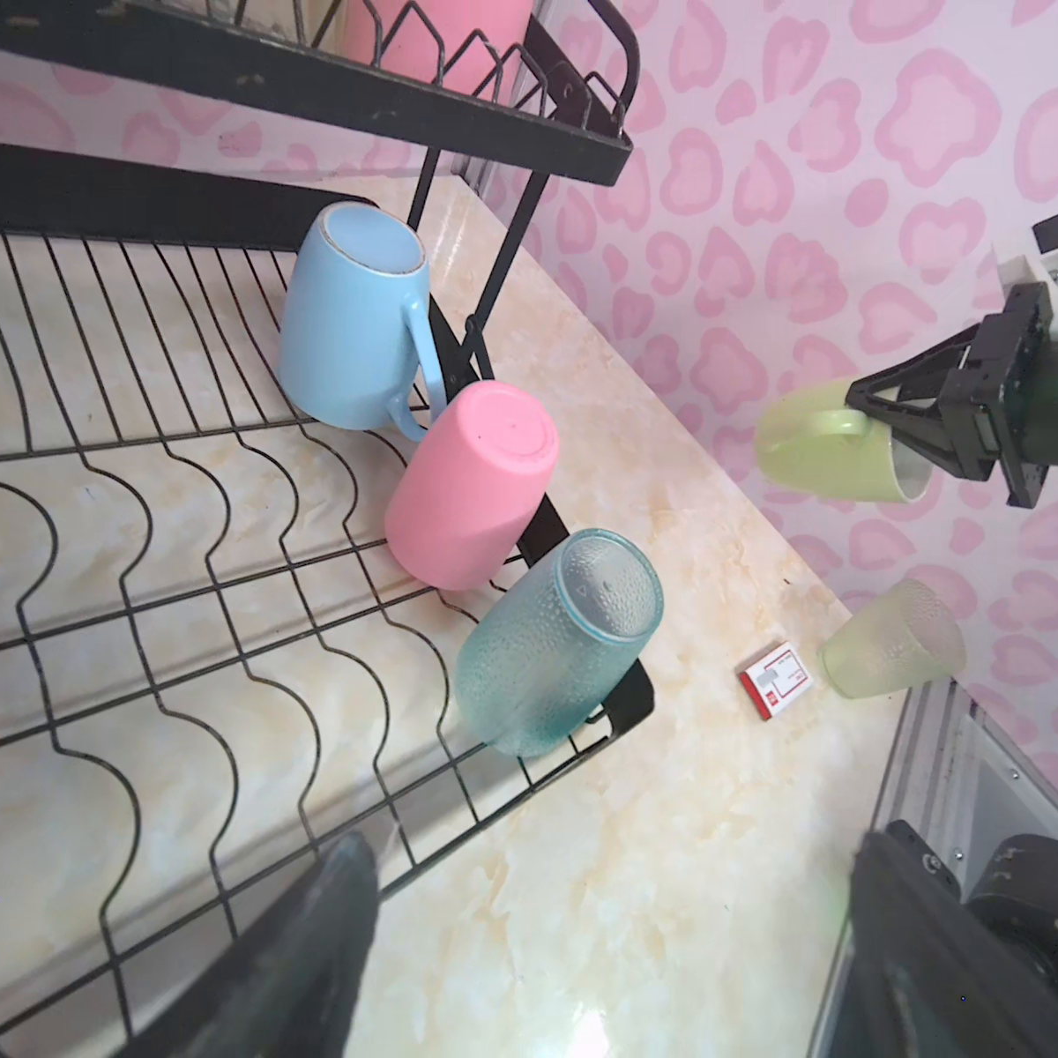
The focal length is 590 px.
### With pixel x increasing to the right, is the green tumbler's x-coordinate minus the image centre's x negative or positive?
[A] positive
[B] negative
A

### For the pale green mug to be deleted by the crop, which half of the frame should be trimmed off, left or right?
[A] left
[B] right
B

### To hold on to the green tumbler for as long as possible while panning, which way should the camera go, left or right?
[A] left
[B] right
B

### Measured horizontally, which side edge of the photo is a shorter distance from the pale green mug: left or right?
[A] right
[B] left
A

